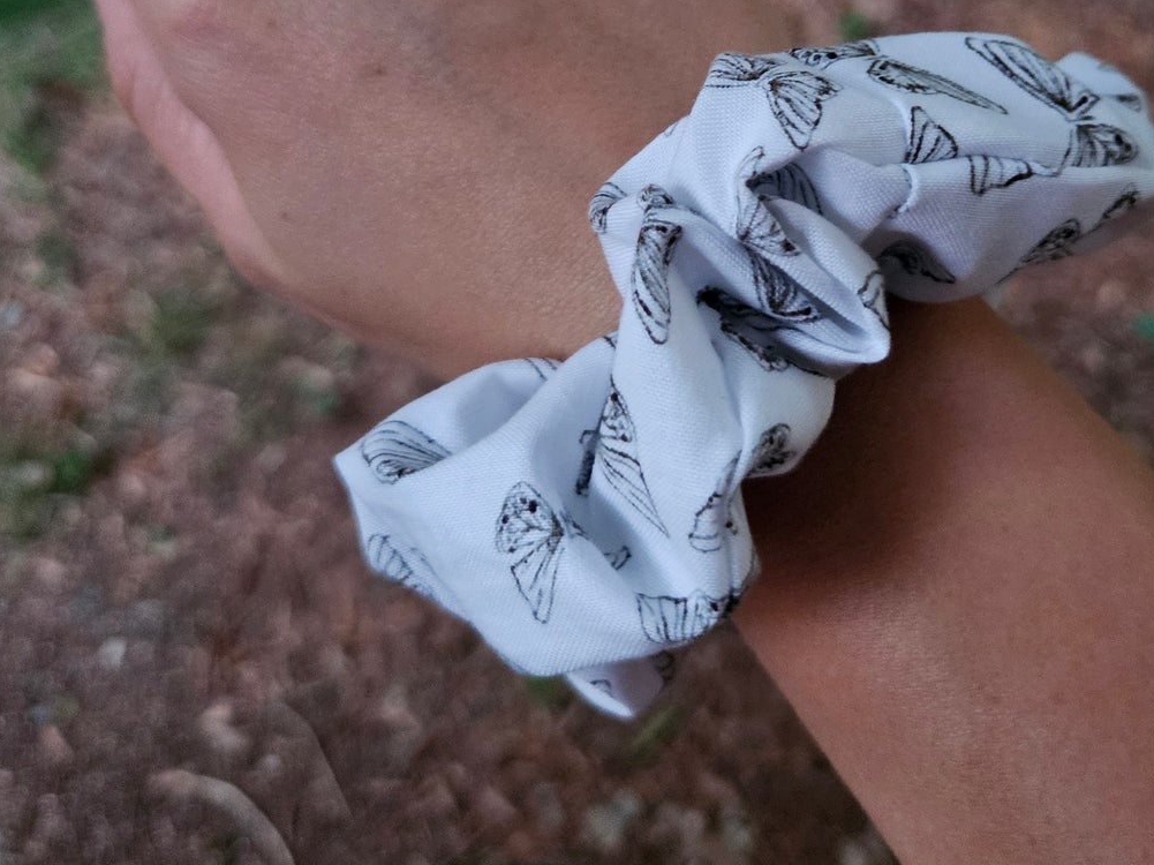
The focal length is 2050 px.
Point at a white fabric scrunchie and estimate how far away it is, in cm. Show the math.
Location: (737, 333)
Edge pixels: (437, 600), (1090, 60)
Size in pixels = √((1090 - 437)² + (600 - 60)²) = 847 px
Real size ≈ 10.5 cm
Distance from the camera = focal length × real size / size in pixels = 2050 × 10.5 / 847 = 25.4 cm
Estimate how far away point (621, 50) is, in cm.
30.0
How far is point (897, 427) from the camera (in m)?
0.265
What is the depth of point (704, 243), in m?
0.251
